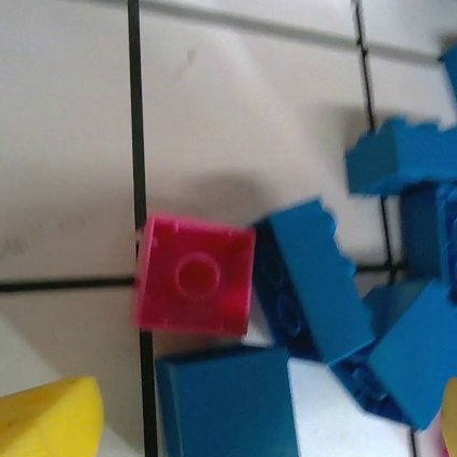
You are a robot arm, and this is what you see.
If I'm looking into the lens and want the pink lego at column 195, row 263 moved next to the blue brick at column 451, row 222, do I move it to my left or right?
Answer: Left
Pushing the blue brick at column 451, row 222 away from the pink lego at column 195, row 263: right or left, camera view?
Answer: Right
